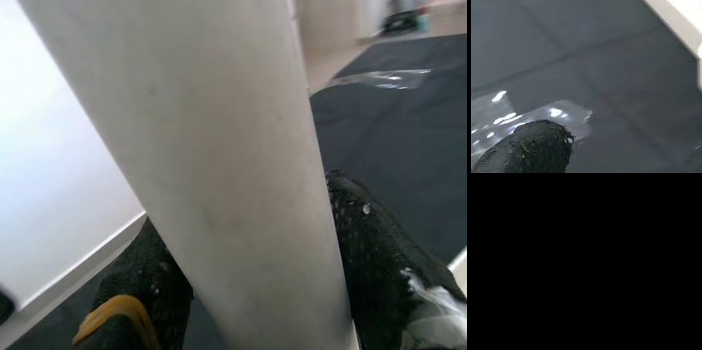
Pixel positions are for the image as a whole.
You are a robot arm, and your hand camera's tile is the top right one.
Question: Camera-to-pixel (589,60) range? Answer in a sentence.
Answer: From the look of it, pixel (589,60) is 37.5 cm from the camera.

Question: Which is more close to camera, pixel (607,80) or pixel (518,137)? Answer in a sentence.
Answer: In this photo, of pixel (607,80) and pixel (518,137), the one closer to the camera is pixel (518,137).

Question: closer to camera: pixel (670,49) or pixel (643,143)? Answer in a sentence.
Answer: Of pixel (670,49) and pixel (643,143), the one in front from the camera's view is pixel (643,143).

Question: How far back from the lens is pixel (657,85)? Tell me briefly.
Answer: Pixel (657,85) is at a depth of 31.5 cm.

